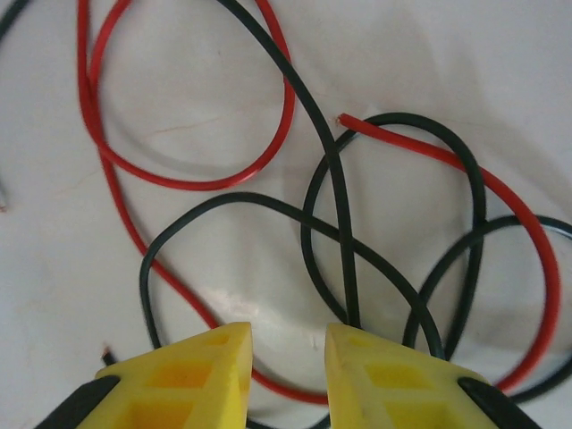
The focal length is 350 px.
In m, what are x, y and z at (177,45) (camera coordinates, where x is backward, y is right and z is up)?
(-0.112, -0.034, 0.054)

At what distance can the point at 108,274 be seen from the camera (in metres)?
0.13

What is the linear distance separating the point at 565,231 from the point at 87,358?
17.0 centimetres

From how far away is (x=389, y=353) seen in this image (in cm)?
7.3

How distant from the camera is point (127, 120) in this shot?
0.395 ft

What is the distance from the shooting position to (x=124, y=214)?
12.5 cm

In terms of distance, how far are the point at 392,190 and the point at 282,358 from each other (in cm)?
6.6

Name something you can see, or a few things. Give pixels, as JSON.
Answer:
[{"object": "red strand", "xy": [182, 185]}]

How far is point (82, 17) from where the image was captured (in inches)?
4.64

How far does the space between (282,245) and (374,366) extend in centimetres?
5.0

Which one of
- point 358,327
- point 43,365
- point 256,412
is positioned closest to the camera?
point 358,327

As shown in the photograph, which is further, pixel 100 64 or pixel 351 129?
pixel 100 64

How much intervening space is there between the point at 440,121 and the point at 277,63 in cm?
4.8

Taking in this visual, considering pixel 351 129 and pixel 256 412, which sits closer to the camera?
pixel 351 129

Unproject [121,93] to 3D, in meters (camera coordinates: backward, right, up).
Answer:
(-0.120, -0.056, 0.042)

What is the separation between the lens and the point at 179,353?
0.07m

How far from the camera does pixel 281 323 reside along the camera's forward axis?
0.383 ft

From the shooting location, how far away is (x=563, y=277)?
0.09 meters
